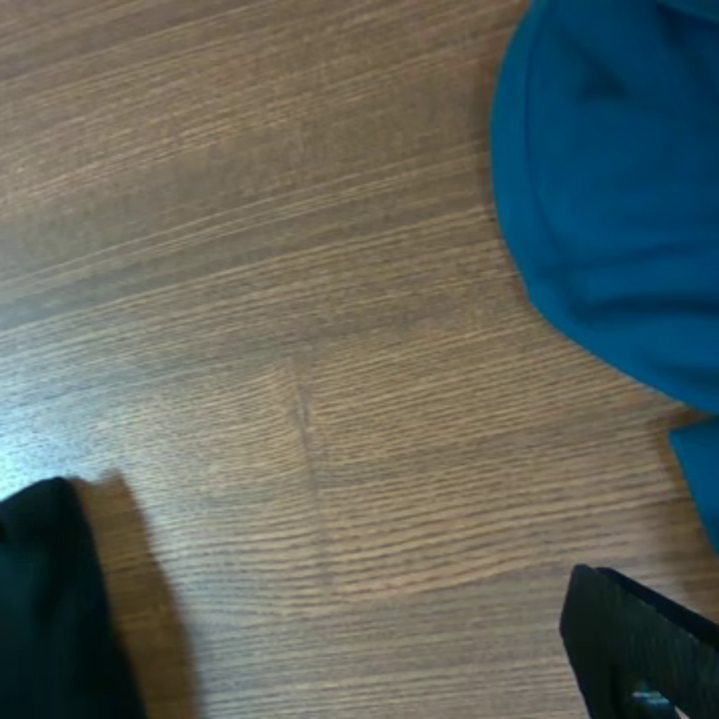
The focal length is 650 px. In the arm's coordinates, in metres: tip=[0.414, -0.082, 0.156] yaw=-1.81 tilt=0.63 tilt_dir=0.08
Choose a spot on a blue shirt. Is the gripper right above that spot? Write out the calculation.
Blue shirt: at (702, 118)
Going straight down, the gripper lands at: (361, 514)
Error right in the image ≈ 0.125 m
Error up in the image ≈ 0.142 m
Image right, in the arm's axes = (cos(yaw), sin(yaw)) = (cos(-1.81), sin(-1.81)) = (-0.237, -0.972)
Image up, in the arm's axes = (-sin(yaw), cos(yaw)) = (0.972, -0.237)
Move = error right × image right + error up × image up = 0.125 × (-0.237, -0.972) + 0.142 × (0.972, -0.237) = (0.108, -0.155) m
New position = tip + move = (0.414, -0.082) + (0.108, -0.155) = (0.522, -0.237) m
Distance to move = √(0.108² + (-0.155)²) = 0.189 m
Lined up (within 0.02 m)? 0.189 ≥ 0.02, so no
